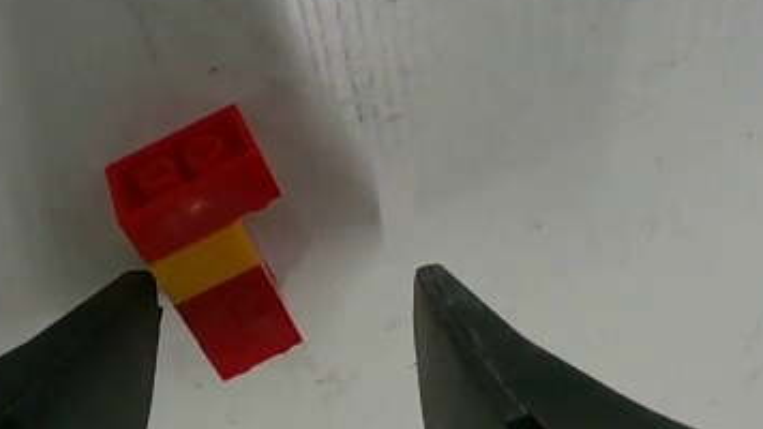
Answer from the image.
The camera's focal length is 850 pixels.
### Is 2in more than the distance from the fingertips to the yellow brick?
Yes.

